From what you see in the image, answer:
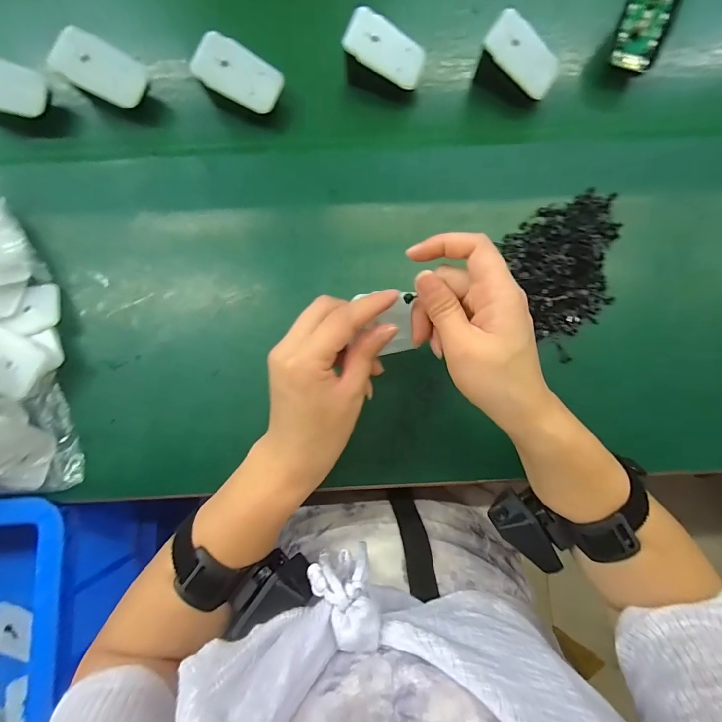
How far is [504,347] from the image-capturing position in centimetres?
20.8

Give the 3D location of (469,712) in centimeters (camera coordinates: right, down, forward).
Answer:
(5.1, 16.7, 17.3)

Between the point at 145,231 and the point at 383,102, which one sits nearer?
the point at 145,231

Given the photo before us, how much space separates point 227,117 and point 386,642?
0.43 meters

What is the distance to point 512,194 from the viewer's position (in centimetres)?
41.6

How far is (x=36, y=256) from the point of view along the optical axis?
0.986ft

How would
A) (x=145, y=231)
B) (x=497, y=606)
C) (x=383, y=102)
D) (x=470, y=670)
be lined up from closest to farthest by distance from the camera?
(x=470, y=670) → (x=497, y=606) → (x=145, y=231) → (x=383, y=102)

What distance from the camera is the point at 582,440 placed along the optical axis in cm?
22.4

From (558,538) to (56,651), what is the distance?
1.298 ft

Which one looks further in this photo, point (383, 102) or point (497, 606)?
point (383, 102)

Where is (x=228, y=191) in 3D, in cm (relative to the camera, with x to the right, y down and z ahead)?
(-12.4, -15.8, 33.8)

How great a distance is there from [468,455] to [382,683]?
17.4 centimetres

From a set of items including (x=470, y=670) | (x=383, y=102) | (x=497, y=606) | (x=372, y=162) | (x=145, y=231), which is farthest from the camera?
(x=372, y=162)

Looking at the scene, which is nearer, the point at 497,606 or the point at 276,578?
the point at 276,578

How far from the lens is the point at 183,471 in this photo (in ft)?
1.00

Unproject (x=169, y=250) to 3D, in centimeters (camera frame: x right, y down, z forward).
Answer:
(-16.6, -9.6, 31.5)

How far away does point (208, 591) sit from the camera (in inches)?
9.22

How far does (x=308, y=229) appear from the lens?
14.56 inches

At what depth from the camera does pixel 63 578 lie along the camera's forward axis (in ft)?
0.97

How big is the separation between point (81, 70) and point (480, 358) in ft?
1.27

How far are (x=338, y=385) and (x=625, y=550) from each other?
214 millimetres

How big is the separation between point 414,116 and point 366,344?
27.7 cm

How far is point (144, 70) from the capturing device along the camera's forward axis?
320mm
